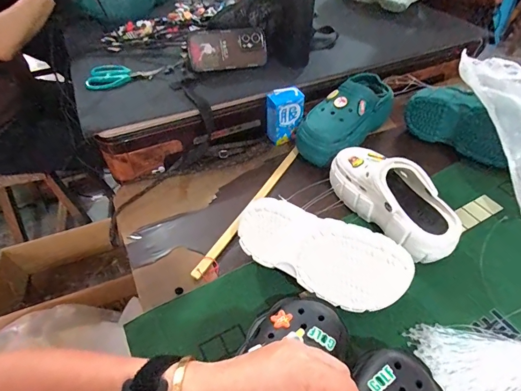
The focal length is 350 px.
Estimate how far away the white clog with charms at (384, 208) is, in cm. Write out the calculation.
Opposite edges: (340, 151), (457, 245)
Real size ≈ 24.2 cm
Size in the image = sqrt((457 - 340)^2 + (245 - 151)^2) = 150 px
Depth = focal length * real size / size in the image = 350 * 24.2 / 150 = 56.5 cm
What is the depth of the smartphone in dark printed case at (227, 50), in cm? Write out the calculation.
Opposite edges: (187, 52), (266, 46)
Real size ≈ 16.6 cm
Size in the image = sqrt((266 - 187)^2 + (52 - 46)^2) = 79 px
Depth = focal length * real size / size in the image = 350 * 16.6 / 79 = 73.5 cm
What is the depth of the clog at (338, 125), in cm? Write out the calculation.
Opposite edges: (301, 156), (386, 83)
Real size ≈ 22.3 cm
Size in the image = sqrt((386 - 301)^2 + (156 - 83)^2) = 112 px
Depth = focal length * real size / size in the image = 350 * 22.3 / 112 = 69.7 cm
